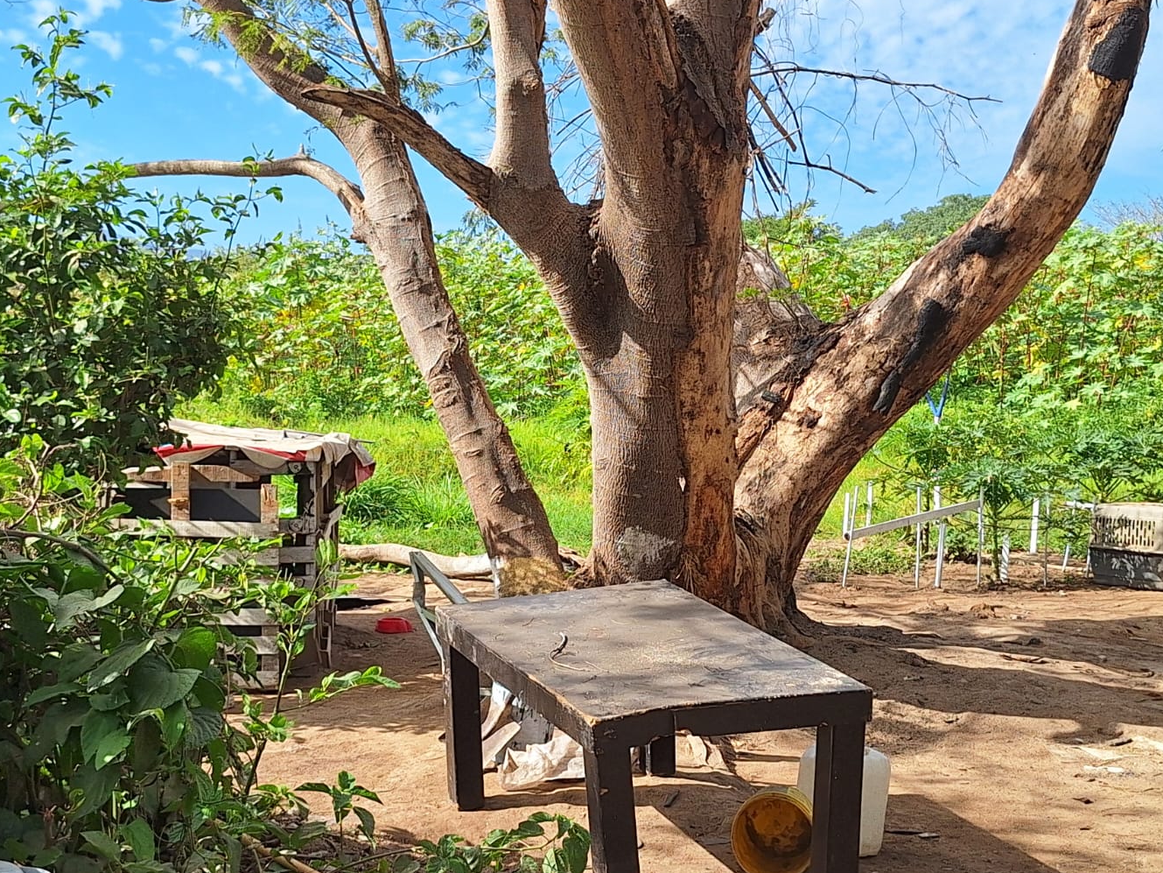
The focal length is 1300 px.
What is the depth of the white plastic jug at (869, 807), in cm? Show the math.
Endpoints: (865, 747), (865, 857)
Real size ~ 35.0 cm
Size in pixels = 857 - 747 = 110 px
Depth = focal length * real size / size in pixels = 1300 * 35.0 / 110 = 413.6 cm
